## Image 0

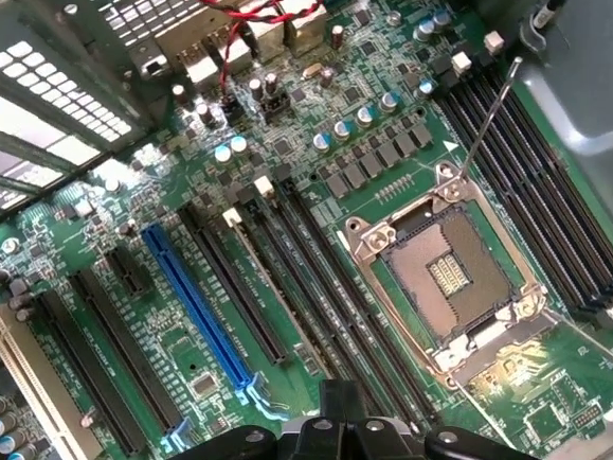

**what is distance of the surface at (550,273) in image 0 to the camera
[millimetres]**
It's 212 mm away.

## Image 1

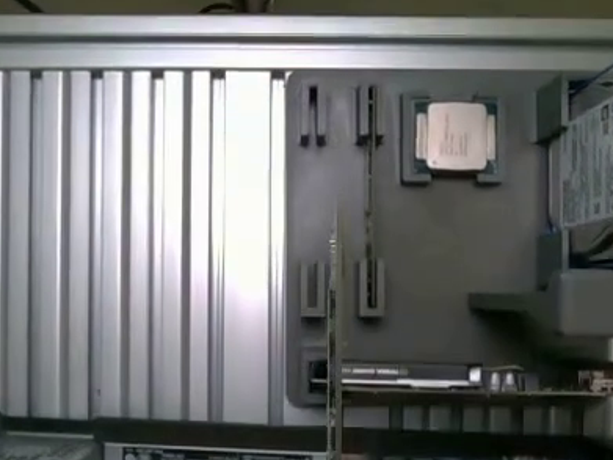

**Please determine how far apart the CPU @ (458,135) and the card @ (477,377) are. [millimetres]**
Roughly 155 mm in a straight line.

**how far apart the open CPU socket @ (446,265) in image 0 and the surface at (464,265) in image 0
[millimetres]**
They're about 8 mm apart.

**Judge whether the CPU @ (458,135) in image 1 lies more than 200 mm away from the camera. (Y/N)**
Y

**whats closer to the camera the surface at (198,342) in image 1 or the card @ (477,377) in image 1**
The nearer one is the card @ (477,377) in image 1.

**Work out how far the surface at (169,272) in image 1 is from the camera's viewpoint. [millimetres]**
It's 401 mm away.

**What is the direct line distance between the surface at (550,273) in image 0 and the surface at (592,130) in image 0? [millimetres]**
Around 75 mm.

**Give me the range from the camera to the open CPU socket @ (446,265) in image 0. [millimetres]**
The open CPU socket @ (446,265) in image 0 sits about 216 mm away.

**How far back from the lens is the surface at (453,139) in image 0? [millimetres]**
About 221 mm from the camera.

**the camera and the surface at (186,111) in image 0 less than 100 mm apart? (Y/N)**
N

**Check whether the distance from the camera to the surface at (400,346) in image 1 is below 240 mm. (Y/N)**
N

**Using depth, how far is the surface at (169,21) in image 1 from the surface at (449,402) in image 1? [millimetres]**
I get 312 mm.

